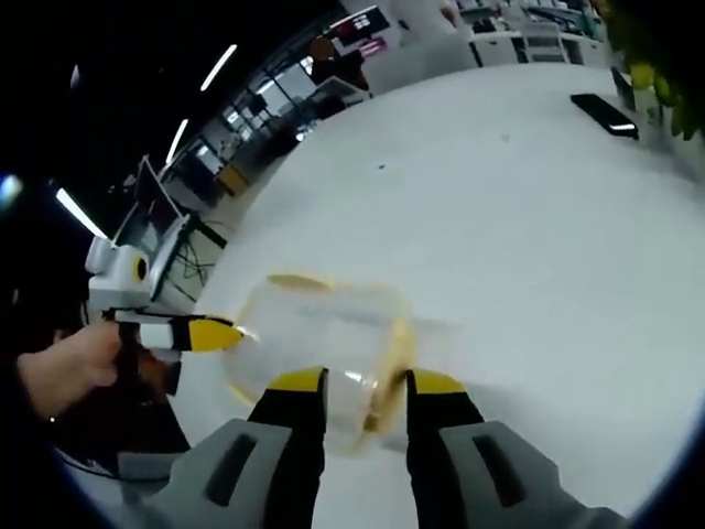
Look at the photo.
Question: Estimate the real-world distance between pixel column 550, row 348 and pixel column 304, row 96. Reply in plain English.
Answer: It's about 5224 mm.

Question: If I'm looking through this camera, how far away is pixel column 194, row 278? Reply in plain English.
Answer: That's 838 mm.

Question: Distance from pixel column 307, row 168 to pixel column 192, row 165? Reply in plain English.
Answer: It's about 5222 mm.

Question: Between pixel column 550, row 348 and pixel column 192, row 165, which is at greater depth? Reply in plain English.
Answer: That's pixel column 192, row 165.

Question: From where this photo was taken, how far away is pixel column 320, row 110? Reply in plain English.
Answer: It's about 3586 mm away.

